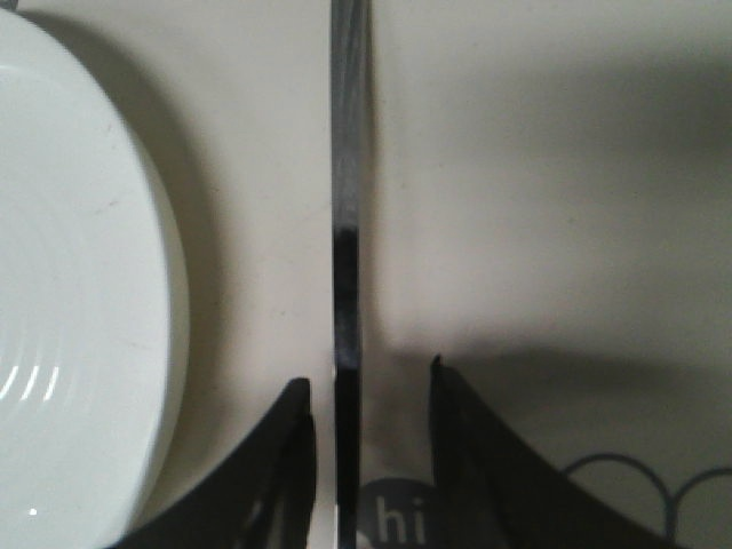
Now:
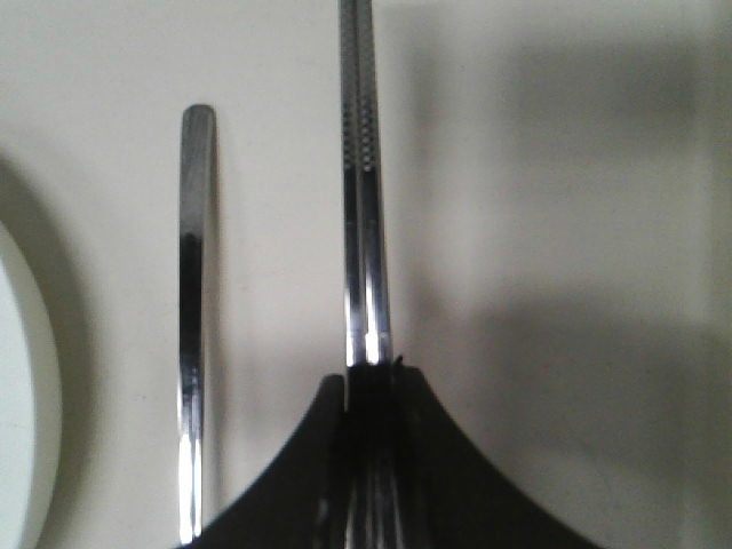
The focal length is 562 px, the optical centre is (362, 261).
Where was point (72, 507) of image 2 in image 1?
[197, 439]
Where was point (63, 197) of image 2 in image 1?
[193, 92]
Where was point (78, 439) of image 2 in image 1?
[206, 362]
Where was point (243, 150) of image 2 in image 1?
[403, 24]
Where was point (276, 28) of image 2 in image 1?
out of view
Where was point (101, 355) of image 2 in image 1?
[233, 266]
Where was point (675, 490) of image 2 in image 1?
out of view
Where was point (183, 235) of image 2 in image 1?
[332, 124]
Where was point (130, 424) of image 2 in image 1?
[267, 344]
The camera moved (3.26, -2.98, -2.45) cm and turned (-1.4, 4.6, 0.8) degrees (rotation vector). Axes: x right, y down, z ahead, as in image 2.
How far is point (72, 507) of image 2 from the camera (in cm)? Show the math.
In image 1: (197, 439)
Lens distortion: small
Corrected for the turn = (197, 439) rotated by (1.4, -4.6, -0.8) degrees = (151, 431)
Disparity in x = 151 - 72 = 79 px
Pixels from centre = 151 - 362 = -211 px
Depth = (focal length * move right - pixels from centre * move ahead) / disparity = (562 * 3.26 - (-211) * (-2.45)) / 79 = (1832.12 - 516.95) / 79 = 1315.17 / 79 = 16.6 cm
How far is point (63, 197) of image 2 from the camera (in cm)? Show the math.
In image 1: (193, 92)
Lens distortion: small
Corrected for the turn = (193, 92) rotated by (1.4, -4.6, -0.8) degrees = (138, 75)
Disparity in y = 75 - 197 = -122 px
Pixels from centre = 75 - 261 = -186 px
Depth = (focal length * move down - pixels from centre * move ahead) / disparity = (562 * (-2.98) - (-186) * (-2.45)) / (-122) = (-1674.76 - 455.7) / (-122) = -2130.46 / (-122) = 17.5 cm
